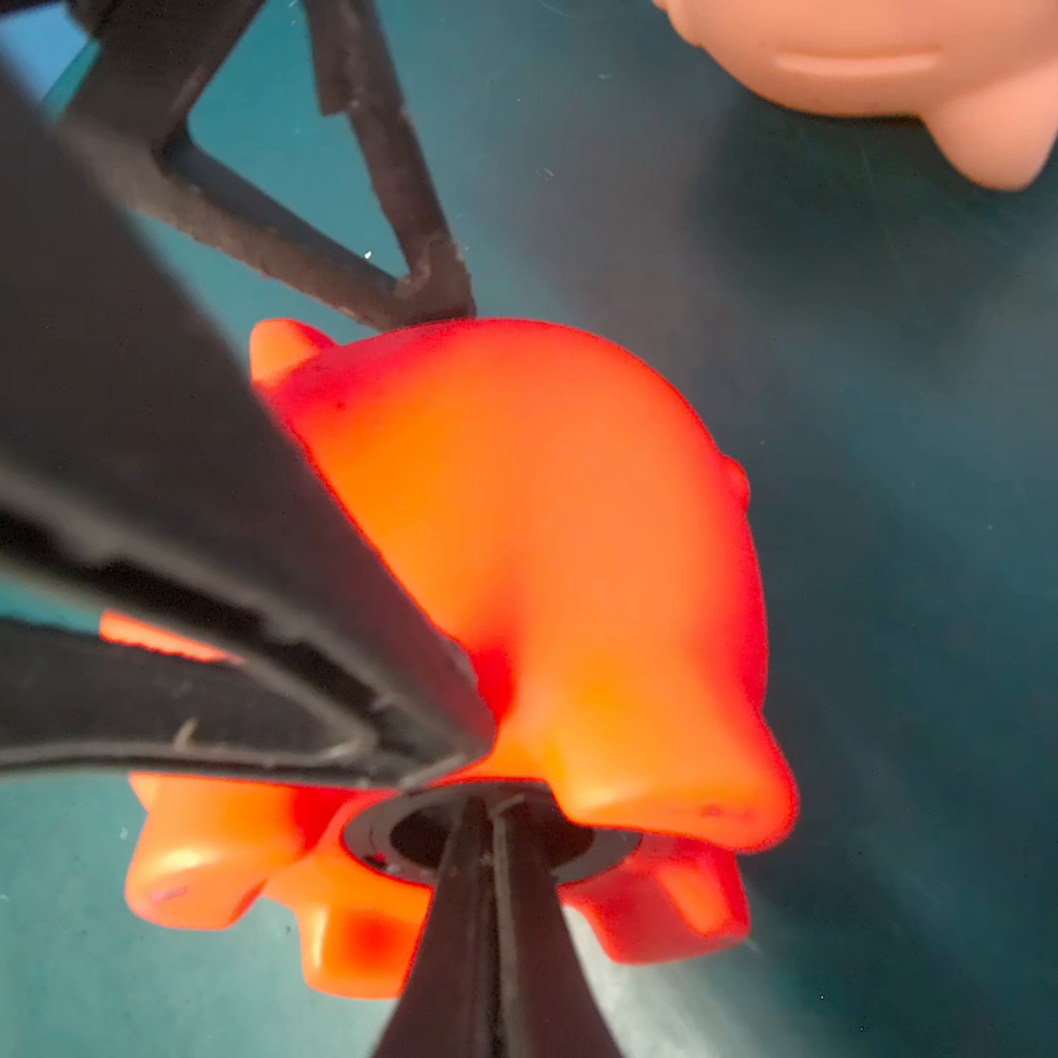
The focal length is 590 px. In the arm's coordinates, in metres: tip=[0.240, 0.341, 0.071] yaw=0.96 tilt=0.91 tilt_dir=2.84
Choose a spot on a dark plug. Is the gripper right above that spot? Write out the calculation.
Dark plug: at (393, 838)
Where the gripper would land: (569, 815)
Error right in the picture ~ -0.010 m
Error up in the picture ~ 0.002 m
Picture right, in the arm's axes = (cos(yaw), sin(yaw)) = (cos(0.96), sin(0.96)) = (0.574, 0.819)
Picture up, in the arm's axes = (-sin(yaw), cos(yaw)) = (-0.819, 0.574)
Move = error right * picture right + error up * picture up = -0.010 * (0.574, 0.819) + 0.002 * (-0.819, 0.574) = (-0.007, -0.007) m
Goal = tip + move = (0.240, 0.341) + (-0.007, -0.007) = (0.233, 0.334) m
Length of the move = sqrt((-0.007)**2 + (-0.007)**2) = 0.010 m
Lined up (within 0.02 m)? 0.010 < 0.02, so yes
